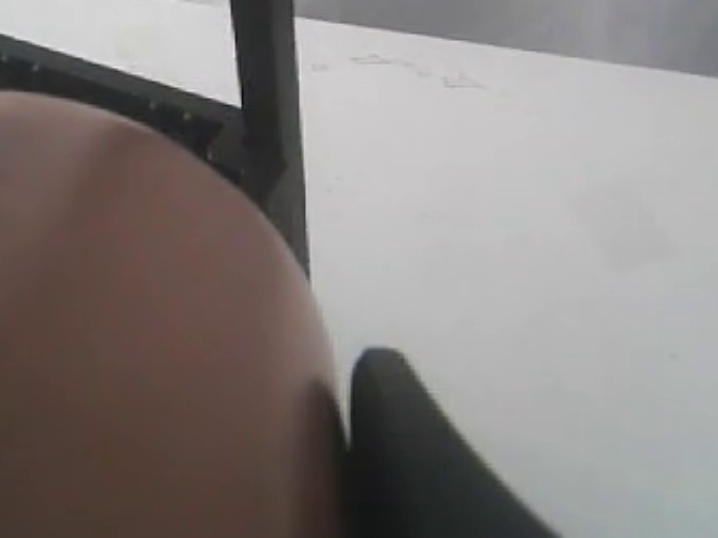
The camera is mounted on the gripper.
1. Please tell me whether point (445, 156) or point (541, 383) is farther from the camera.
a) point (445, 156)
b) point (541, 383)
a
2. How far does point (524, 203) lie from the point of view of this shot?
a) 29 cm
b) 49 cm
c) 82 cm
b
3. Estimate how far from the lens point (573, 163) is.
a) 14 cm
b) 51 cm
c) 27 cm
b
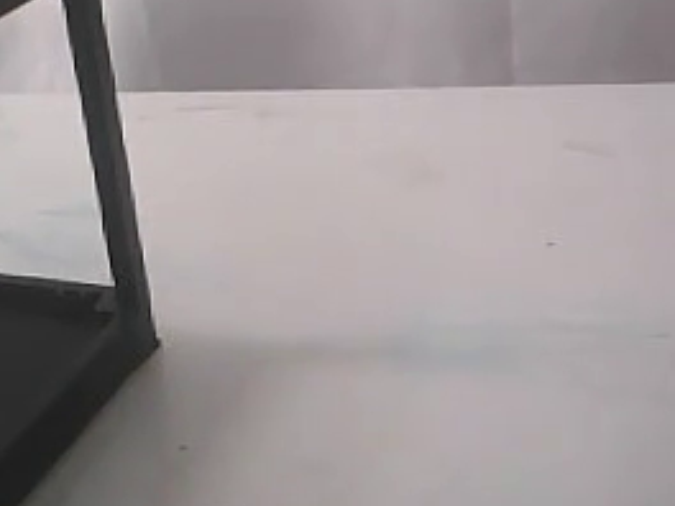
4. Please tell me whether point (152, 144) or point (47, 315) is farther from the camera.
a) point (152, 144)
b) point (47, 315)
a
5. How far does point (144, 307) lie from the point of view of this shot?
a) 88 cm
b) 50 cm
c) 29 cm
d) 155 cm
b
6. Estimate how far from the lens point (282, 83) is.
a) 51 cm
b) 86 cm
b
